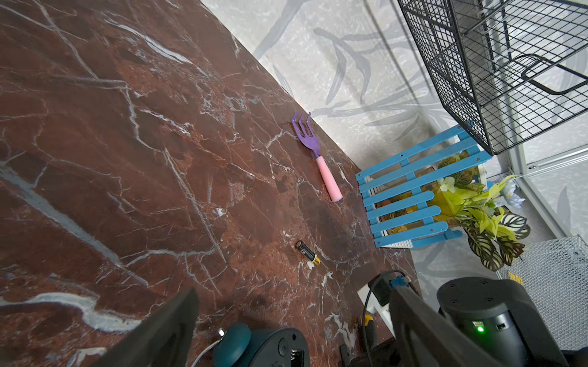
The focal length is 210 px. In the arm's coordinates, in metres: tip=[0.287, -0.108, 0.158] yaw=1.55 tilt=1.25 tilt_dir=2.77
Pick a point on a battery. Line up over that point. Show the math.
Battery: at (301, 245)
Where the gripper would land: (168, 320)
Error right in the image: about 0.159 m
Error up in the image: about 0.100 m
Image right, in the arm's axes = (cos(yaw), sin(yaw)) = (cos(1.55), sin(1.55)) = (0.021, 1.000)
Image up, in the arm's axes = (-sin(yaw), cos(yaw)) = (-1.000, 0.021)
Move = error right * image right + error up * image up = 0.159 * (0.021, 1.000) + 0.100 * (-1.000, 0.021) = (-0.097, 0.161) m
New position = tip + move = (0.287, -0.108) + (-0.097, 0.161) = (0.190, 0.053) m
Distance to move = sqrt((-0.097)^2 + 0.161^2) = 0.188 m
Lined up before the move (within 0.02 m)? 0.188 >= 0.02, so no
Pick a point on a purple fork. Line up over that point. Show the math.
Purple fork: at (303, 127)
Where the gripper would land: (168, 320)
Error right in the image: about 0.175 m
Error up in the image: about 0.375 m
Image right, in the arm's axes = (cos(yaw), sin(yaw)) = (cos(1.55), sin(1.55)) = (0.021, 1.000)
Image up, in the arm's axes = (-sin(yaw), cos(yaw)) = (-1.000, 0.021)
Move = error right * image right + error up * image up = 0.175 * (0.021, 1.000) + 0.375 * (-1.000, 0.021) = (-0.371, 0.183) m
New position = tip + move = (0.287, -0.108) + (-0.371, 0.183) = (-0.084, 0.075) m
Distance to move = sqrt((-0.371)^2 + 0.183^2) = 0.414 m
Lined up before the move (within 0.02 m)? 0.414 >= 0.02, so no
